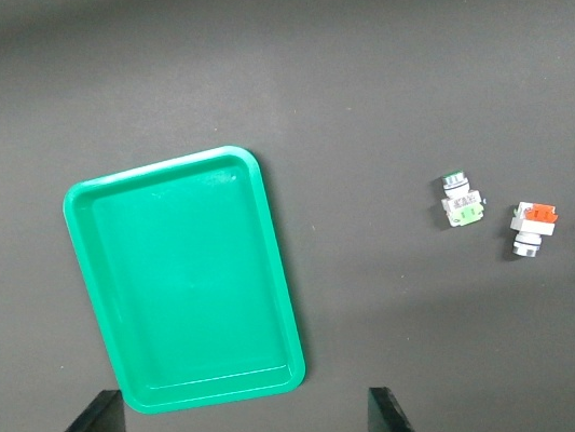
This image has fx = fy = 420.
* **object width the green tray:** 26 cm.
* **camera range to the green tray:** 57 cm.
